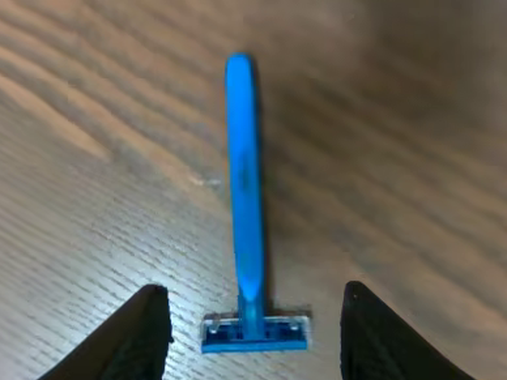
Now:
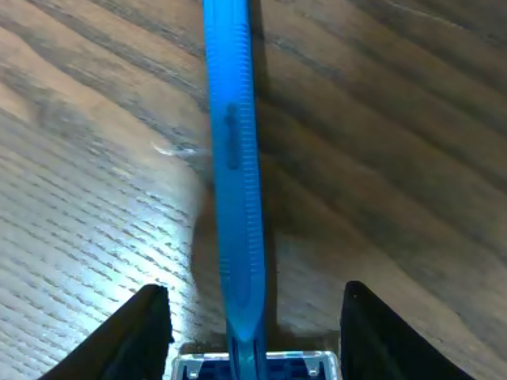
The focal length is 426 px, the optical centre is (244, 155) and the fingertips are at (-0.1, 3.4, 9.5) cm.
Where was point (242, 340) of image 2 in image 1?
[248, 300]
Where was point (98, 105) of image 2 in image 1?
[154, 151]
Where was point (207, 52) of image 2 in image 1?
[228, 120]
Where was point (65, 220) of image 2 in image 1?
[128, 227]
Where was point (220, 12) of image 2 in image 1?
[237, 96]
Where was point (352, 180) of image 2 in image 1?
[317, 202]
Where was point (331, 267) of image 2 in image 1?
[306, 259]
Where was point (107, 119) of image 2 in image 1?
[160, 160]
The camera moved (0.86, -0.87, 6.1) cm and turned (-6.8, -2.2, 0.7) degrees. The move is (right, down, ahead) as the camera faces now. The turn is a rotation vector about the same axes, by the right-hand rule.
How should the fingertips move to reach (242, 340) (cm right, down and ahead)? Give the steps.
Match in image 1: (248, 300)
Lens distortion: small
Without the rotation = (248, 300) rotated by (6.8, 2.2, -0.7) degrees = (265, 246)
Parallax in y = 246 - 340 = -94 px
Pixels from centre = 246 - 155 = 91 px
Depth = (focal length * move down - pixels from centre * move ahead) / parallax = (426 * (-0.87) - 91 * 6.1) / (-94) = (-370.62 - 555.1) / (-94) = -925.72 / (-94) = 9.8 cm
Right of the camera = (x - centre x) * depth / focal length = (242 - 244) * 9.8 / 426 = 0.0 cm
Down from the camera = (y - centre y) * depth / focal length = (340 - 155) * 9.8 / 426 = 4.3 cm
From the fingertips = (right, down, depth) - fingertips = (0.0, 4.3, 9.8) - (-0.1, 3.4, 9.5) = (0.1, 0.9, 0.3) cm
Between the fingers? yes
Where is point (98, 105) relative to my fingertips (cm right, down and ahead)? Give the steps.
Match in image 1: (154, 151)
Lens distortion: small
Without the rotation = (154, 151) rotated by (6.8, 2.2, -0.7) degrees = (170, 101)
Parallax in x = 170 - 98 = 72 px
Pixels from centre = 170 - 244 = -74 px
Depth = (focal length * move right - pixels from centre * move ahead) / parallax = (426 * 0.86 - (-74) * 6.1) / 72 = (366.36 - (-451.4)) / 72 = 817.76 / 72 = 11.4 cm
Right of the camera = (x - centre x) * depth / focal length = (98 - 244) * 11.4 / 426 = -3.9 cm
Down from the camera = (y - centre y) * depth / focal length = (105 - 155) * 11.4 / 426 = -1.3 cm
From the fingertips = (right, down, depth) - fingertips = (-3.9, -1.3, 11.4) - (-0.1, 3.4, 9.5) = (-3.8, -4.7, 1.9) cm
Between the fingers? no
